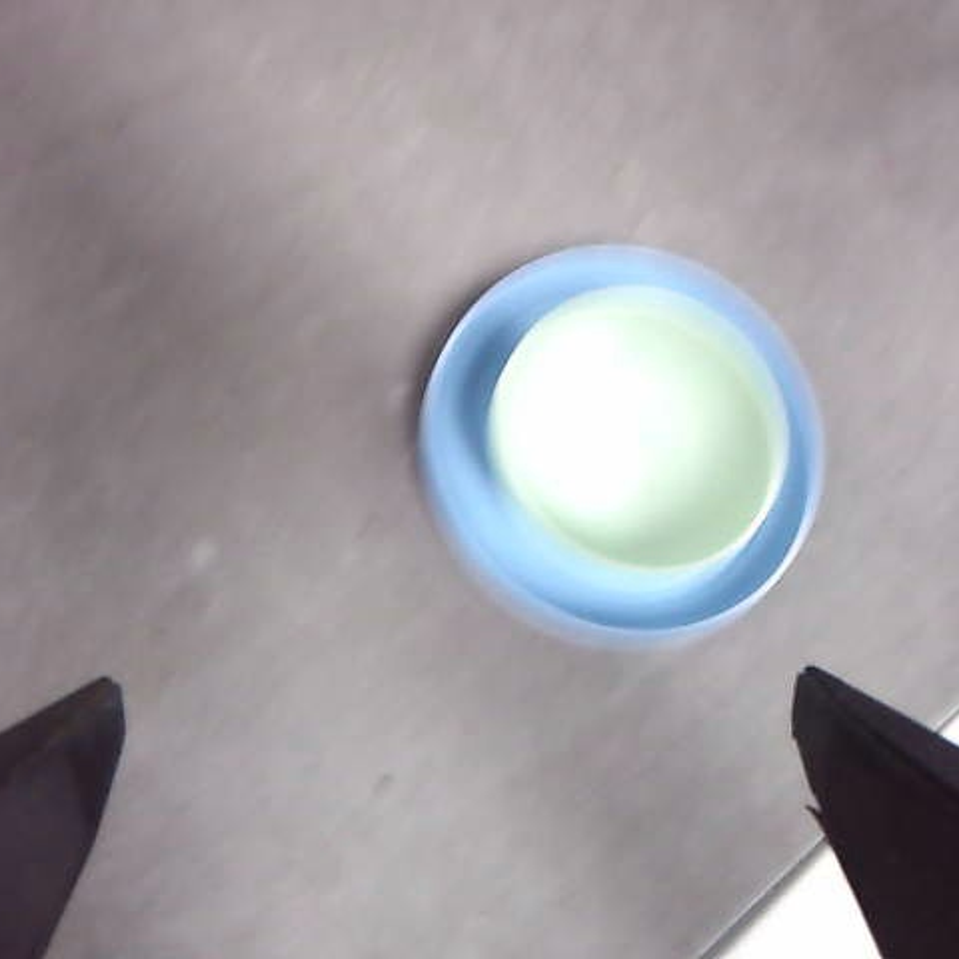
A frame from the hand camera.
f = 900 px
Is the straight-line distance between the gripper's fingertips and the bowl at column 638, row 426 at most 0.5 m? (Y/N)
Y
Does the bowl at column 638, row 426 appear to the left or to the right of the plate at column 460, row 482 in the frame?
right
